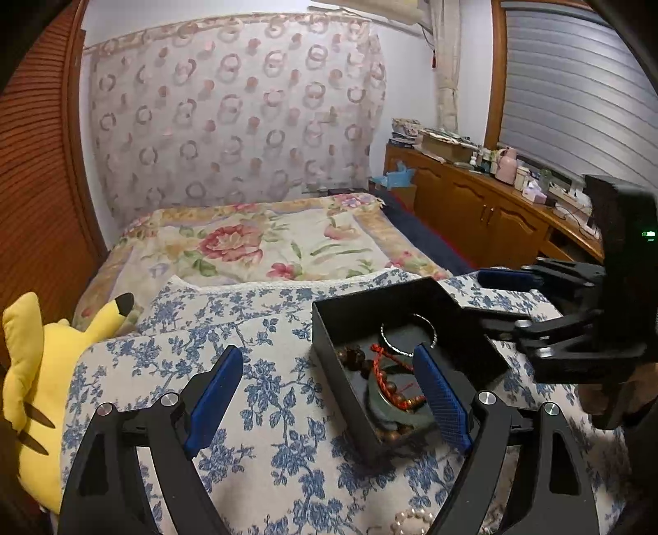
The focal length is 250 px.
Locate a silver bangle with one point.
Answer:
(407, 333)

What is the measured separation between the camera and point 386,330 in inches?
10.17

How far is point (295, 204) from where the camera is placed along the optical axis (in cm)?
124.4

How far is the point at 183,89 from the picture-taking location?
1.154 meters

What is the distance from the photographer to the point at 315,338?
0.222 metres

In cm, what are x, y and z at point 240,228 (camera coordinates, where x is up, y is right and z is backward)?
(22.5, -38.1, -103.3)

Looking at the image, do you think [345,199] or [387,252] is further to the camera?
[345,199]

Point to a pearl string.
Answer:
(411, 521)

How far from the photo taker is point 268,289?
702 mm

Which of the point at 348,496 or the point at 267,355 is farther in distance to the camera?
the point at 267,355

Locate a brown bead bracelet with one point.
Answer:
(356, 358)

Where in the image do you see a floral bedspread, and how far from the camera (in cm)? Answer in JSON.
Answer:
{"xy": [263, 242], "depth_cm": 95.2}

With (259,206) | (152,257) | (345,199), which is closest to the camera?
(152,257)

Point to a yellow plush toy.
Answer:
[33,371]

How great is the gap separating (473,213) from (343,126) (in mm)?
1181

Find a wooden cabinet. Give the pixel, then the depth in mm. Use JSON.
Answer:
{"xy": [494, 205], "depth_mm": 1187}

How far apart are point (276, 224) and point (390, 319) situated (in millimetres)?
904

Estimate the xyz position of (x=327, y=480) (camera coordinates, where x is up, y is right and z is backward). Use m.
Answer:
(-0.146, -0.001, -0.142)

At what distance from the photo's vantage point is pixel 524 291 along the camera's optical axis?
0.546 feet

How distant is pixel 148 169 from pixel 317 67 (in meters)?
1.460

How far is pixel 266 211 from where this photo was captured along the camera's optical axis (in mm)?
1167

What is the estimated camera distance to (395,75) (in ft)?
5.142

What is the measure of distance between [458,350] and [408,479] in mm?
130
